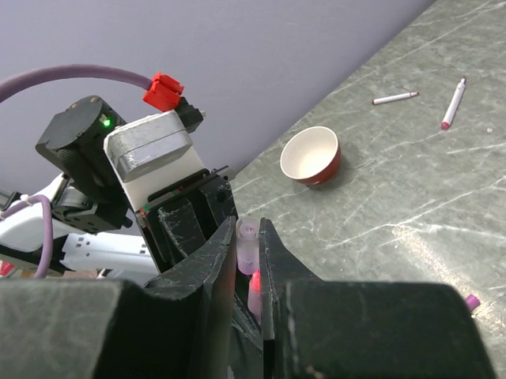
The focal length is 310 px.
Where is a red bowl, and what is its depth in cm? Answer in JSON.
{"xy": [310, 161], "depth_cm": 61.0}
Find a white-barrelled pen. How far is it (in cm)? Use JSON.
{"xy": [459, 91], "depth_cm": 52.9}
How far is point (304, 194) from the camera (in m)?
0.61
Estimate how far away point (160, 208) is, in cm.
20.5
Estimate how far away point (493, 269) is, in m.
0.38
